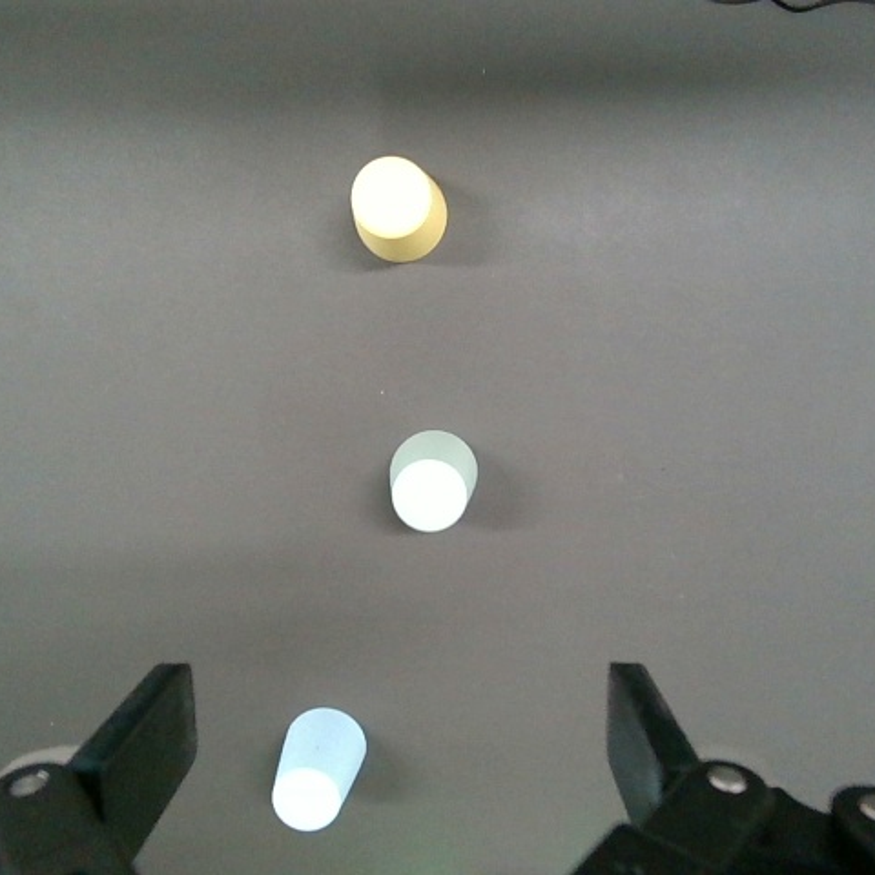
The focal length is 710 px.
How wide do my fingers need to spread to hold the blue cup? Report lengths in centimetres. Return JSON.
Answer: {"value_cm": 6.7}
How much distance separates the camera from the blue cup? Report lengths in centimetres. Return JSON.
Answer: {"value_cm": 58.5}
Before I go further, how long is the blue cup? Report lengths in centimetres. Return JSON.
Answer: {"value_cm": 10.3}
